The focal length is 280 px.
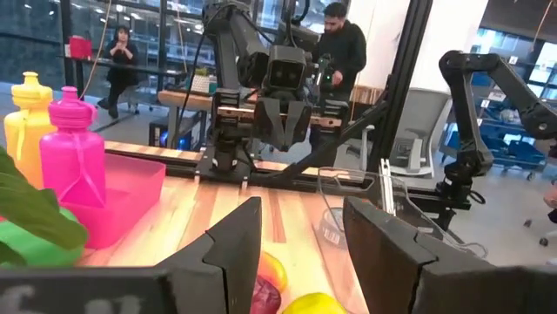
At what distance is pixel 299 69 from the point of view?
1.207ft

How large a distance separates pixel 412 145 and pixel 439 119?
0.324m

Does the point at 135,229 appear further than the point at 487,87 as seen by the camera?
No

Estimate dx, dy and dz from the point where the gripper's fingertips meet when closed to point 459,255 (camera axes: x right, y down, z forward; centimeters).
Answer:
(3.0, 0.2, -4.7)

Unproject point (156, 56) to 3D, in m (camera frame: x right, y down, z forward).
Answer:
(-1.715, -1.427, 3.871)

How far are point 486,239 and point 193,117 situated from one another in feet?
9.274

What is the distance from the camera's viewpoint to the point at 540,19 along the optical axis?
4.068m

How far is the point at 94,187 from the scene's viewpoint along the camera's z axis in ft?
1.231

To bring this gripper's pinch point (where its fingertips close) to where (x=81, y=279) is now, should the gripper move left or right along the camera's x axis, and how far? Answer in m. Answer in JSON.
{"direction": "left", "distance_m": 0.035}

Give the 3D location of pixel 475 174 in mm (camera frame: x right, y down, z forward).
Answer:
(485, 35, 693)

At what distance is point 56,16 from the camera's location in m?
3.765

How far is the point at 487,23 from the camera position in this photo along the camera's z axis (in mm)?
4072

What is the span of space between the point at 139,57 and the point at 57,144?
4.124m

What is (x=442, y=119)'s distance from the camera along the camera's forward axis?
7.474 ft

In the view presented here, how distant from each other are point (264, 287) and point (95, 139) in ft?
0.993

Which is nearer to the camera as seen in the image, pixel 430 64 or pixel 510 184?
pixel 430 64

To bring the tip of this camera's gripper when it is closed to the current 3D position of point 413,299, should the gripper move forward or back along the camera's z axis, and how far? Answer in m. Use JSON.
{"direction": "back", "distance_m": 0.048}

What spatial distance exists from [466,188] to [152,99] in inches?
157.35

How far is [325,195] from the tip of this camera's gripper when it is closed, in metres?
0.578

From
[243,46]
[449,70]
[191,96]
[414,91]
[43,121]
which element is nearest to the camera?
[43,121]

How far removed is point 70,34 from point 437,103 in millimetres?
4580

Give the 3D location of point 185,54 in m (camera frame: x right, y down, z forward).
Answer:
(-1.311, -1.456, 3.894)

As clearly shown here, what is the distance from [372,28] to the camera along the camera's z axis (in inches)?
152.40

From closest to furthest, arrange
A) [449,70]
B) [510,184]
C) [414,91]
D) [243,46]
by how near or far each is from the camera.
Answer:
[243,46]
[449,70]
[414,91]
[510,184]

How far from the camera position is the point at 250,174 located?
26.34 inches

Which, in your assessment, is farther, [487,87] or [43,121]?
[487,87]

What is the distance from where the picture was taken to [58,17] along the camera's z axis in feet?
12.379
